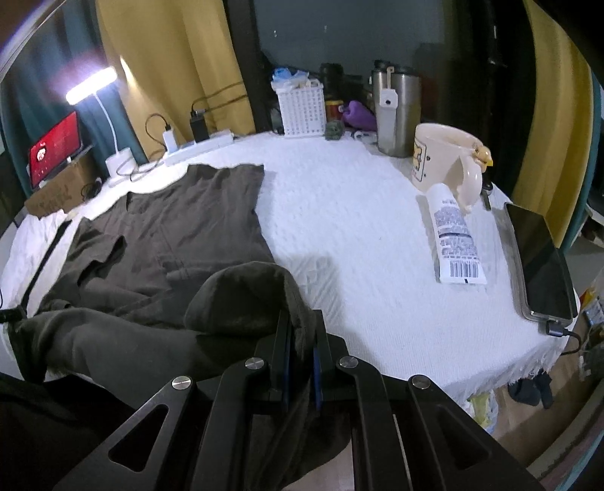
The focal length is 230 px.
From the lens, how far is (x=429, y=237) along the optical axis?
0.701 feet

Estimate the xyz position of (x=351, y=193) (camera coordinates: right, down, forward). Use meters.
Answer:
(0.066, -0.083, 0.283)

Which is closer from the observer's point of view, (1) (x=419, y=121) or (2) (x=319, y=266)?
(2) (x=319, y=266)

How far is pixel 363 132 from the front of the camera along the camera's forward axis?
420 mm

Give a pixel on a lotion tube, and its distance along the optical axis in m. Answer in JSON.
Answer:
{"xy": [455, 237], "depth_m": 0.182}

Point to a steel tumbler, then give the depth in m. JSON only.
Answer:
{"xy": [399, 108], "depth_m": 0.273}

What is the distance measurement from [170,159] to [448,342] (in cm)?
63.4

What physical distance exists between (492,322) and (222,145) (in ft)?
2.02

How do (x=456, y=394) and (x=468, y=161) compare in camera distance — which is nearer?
(x=456, y=394)

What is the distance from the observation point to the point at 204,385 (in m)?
0.07

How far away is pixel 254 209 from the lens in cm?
27.6

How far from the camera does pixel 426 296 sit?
170 mm

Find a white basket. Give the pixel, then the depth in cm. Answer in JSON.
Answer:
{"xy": [303, 108], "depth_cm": 41.3}

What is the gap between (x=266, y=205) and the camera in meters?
0.29

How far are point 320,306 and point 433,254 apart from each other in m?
0.12

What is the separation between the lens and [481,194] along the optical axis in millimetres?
248

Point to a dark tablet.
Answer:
[540, 261]

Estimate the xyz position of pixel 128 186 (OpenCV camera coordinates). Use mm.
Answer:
(-431, -181, 449)

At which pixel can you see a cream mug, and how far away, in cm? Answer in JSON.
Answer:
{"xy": [441, 162], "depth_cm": 22.2}

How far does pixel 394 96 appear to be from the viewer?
25.9 centimetres

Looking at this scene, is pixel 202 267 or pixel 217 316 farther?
pixel 202 267

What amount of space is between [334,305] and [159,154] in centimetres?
66.6
